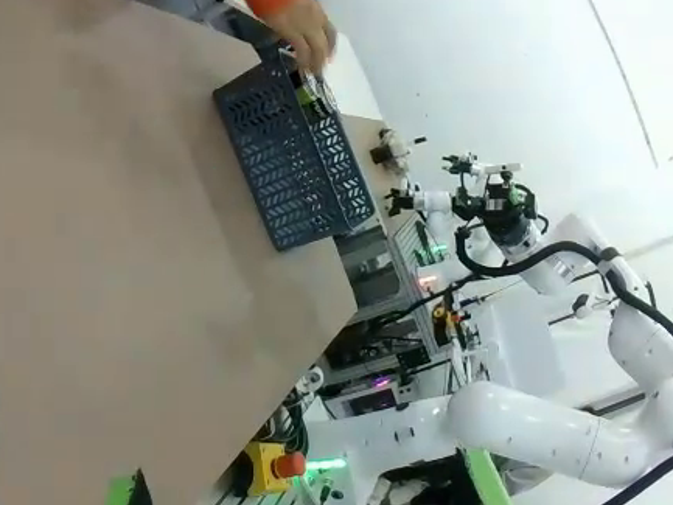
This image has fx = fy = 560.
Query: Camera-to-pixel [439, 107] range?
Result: approximately 13.9 ft
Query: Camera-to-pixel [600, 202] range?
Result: approximately 13.3 ft
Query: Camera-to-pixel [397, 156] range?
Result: approximately 9.4 ft
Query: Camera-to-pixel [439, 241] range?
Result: approximately 10.4 ft
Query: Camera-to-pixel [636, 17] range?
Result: approximately 12.0 ft
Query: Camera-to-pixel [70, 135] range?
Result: approximately 1.6 ft
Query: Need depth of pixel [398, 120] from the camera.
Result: approximately 14.2 ft
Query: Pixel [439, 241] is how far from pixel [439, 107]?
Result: approximately 4.9 ft
